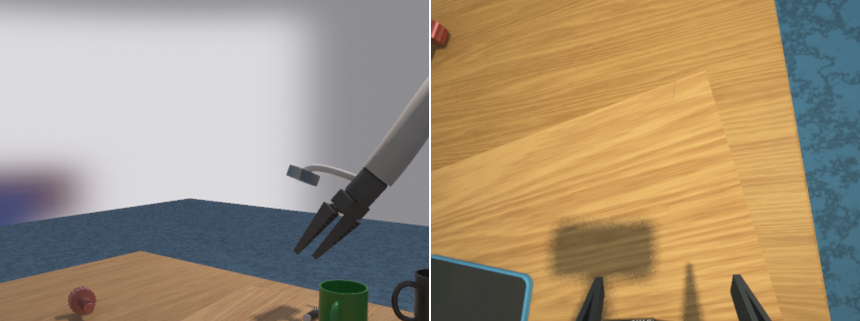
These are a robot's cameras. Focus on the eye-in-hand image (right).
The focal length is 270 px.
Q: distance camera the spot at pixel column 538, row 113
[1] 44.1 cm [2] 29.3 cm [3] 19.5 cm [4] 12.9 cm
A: [2]
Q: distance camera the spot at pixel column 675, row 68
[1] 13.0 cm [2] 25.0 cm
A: [2]
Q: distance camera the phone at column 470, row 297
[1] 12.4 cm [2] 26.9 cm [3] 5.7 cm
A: [2]
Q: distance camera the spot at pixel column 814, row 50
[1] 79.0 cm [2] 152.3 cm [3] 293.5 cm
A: [1]
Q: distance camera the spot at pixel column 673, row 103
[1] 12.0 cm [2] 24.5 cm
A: [2]
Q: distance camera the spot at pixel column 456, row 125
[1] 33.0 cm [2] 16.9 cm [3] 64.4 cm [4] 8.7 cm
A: [1]
